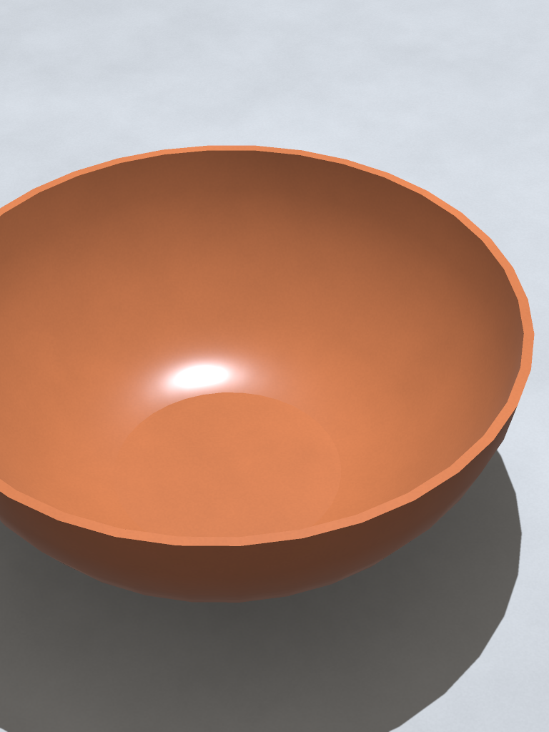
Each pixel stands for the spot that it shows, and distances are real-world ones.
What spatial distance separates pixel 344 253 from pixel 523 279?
0.087 m

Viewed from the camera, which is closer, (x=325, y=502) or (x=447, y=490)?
(x=447, y=490)

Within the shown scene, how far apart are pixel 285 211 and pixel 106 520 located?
12.5 cm

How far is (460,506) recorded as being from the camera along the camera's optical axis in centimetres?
47.4

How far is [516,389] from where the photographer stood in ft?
1.361

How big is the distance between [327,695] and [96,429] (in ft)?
0.410

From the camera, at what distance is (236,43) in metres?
0.695

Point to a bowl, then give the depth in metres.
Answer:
[246, 368], 0.514 metres

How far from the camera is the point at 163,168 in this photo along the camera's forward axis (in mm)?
506

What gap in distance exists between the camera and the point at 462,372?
47.2 cm

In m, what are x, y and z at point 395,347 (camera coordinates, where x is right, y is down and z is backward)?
(0.040, -0.006, -0.498)

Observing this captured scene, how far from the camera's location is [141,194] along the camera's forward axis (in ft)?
1.666

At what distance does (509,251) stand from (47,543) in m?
0.251

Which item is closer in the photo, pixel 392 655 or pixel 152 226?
pixel 392 655

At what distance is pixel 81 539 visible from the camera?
38.2cm

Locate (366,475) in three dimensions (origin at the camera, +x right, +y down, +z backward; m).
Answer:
(0.029, 0.035, -0.476)

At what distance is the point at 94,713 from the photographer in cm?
41.6

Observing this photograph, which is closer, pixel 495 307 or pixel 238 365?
pixel 495 307
